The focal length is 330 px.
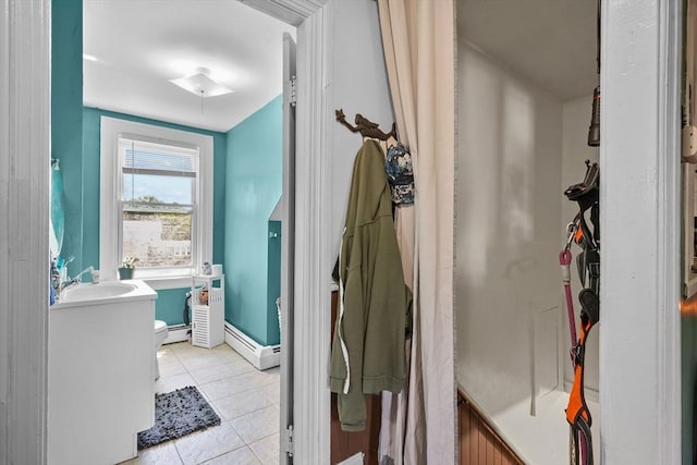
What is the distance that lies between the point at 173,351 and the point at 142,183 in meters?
1.97

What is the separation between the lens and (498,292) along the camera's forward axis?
5.44ft

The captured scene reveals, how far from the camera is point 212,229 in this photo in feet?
14.0

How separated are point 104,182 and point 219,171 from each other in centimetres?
123

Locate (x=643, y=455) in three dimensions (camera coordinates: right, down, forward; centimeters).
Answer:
(58, 44, 66)

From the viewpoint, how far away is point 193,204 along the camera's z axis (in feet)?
13.8

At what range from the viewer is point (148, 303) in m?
2.00

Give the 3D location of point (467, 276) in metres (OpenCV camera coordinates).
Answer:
(0.54, 0.20, 1.50)

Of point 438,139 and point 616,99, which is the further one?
point 438,139

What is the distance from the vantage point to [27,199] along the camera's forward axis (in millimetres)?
765

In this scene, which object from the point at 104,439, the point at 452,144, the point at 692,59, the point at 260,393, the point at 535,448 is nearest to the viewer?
the point at 692,59

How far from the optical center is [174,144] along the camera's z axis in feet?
13.3

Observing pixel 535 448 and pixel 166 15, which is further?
pixel 166 15

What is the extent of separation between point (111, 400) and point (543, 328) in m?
2.53

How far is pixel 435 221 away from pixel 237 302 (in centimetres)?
313

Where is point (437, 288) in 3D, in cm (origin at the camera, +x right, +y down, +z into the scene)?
(33, 21, 123)

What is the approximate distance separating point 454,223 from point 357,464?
1.06 metres

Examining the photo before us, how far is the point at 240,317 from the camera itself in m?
3.73

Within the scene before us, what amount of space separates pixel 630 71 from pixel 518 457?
144 cm

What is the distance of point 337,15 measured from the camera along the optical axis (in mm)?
1301

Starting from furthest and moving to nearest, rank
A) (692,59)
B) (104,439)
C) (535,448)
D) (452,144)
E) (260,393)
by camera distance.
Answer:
(260,393), (104,439), (535,448), (452,144), (692,59)

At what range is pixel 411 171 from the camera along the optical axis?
1295 mm

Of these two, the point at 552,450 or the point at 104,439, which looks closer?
the point at 552,450
